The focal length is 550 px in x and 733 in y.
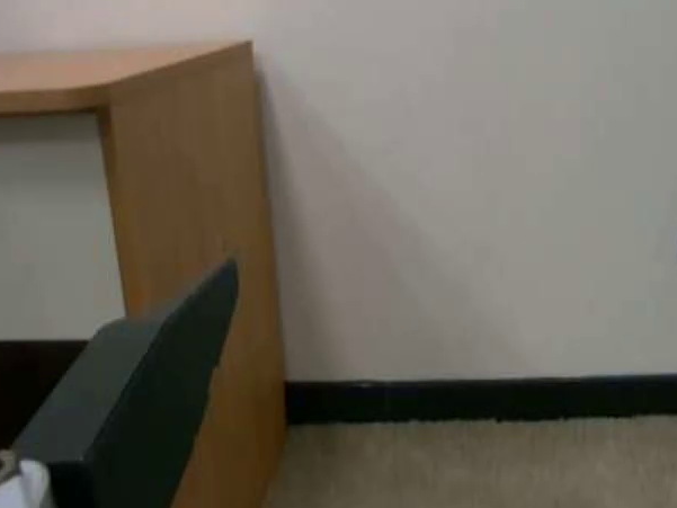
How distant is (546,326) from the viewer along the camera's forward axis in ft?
2.497

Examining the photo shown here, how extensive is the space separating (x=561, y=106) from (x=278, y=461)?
54.1 centimetres

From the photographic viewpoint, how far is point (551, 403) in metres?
0.788

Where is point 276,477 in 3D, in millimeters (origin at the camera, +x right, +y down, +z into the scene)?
(-81, 231, 797)

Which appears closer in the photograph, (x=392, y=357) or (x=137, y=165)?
(x=137, y=165)

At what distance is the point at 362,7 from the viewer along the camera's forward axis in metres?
0.696

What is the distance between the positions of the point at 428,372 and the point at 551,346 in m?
0.183

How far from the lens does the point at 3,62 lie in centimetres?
69.0

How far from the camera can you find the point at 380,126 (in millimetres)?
732

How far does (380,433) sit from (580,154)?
42.0 cm

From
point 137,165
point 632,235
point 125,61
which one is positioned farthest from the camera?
point 632,235

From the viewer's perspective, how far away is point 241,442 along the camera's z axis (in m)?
0.697

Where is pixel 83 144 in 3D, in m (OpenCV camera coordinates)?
(-0.194, -0.065, 0.452)

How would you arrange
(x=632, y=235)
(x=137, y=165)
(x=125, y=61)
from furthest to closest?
(x=632, y=235)
(x=125, y=61)
(x=137, y=165)

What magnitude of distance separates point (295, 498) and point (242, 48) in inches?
17.50

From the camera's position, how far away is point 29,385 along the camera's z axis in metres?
0.888

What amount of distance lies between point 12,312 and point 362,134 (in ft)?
1.359

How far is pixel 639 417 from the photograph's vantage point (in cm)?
76.7

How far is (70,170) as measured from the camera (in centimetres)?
46.1

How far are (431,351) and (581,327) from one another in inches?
8.60

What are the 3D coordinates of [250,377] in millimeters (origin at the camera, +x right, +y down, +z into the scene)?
(-107, 116, 726)

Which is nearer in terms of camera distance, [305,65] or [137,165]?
[137,165]
